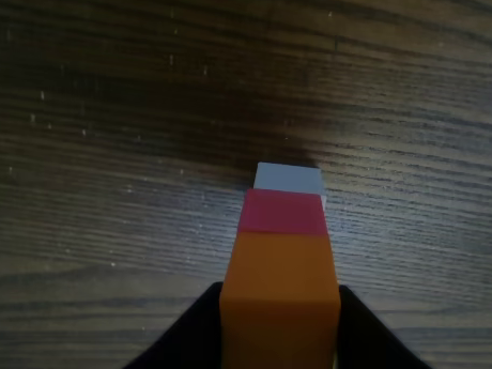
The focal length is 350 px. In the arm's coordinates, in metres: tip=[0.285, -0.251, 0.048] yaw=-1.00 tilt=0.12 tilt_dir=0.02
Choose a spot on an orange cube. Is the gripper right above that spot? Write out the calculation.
Orange cube: pixel (280, 272)
Going straight down, the gripper lands at: (276, 305)
Offset right in the picture ≈ 0.001 m
Offset up in the picture ≈ 0.017 m
Picture right, in the arm's axes = (cos(yaw), sin(yaw)) = (cos(-1.00), sin(-1.00)) = (0.540, -0.841)
Picture up, in the arm's axes = (-sin(yaw), cos(yaw)) = (0.841, 0.540)
Move = offset right × picture right + offset up × picture up = 0.001 × (0.540, -0.841) + 0.017 × (0.841, 0.540) = (0.015, 0.008) m
New position = tip + move = (0.285, -0.251) + (0.015, 0.008) = (0.300, -0.243) m
Length of the move = √(0.015² + 0.008²) = 0.017 m
Lined up (within 0.02 m)? 0.017 < 0.02, so yes
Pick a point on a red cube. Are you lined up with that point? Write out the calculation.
Red cube: pixel (283, 213)
Going straight down, the gripper lands at: (276, 305)
Offset right in the picture ≈ 0.003 m
Offset up in the picture ≈ 0.019 m
Picture right, in the arm's axes = (cos(yaw), sin(yaw)) = (cos(-1.00), sin(-1.00)) = (0.540, -0.841)
Picture up, in the arm's axes = (-sin(yaw), cos(yaw)) = (0.841, 0.540)
Move = offset right × picture right + offset up × picture up = 0.003 × (0.540, -0.841) + 0.019 × (0.841, 0.540) = (0.018, 0.008) m
New position = tip + move = (0.285, -0.251) + (0.018, 0.008) = (0.303, -0.243) m
Length of the move = √(0.018² + 0.008²) = 0.01970 m
Lined up (within 0.02 m)? 0.01970 < 0.02, so yes
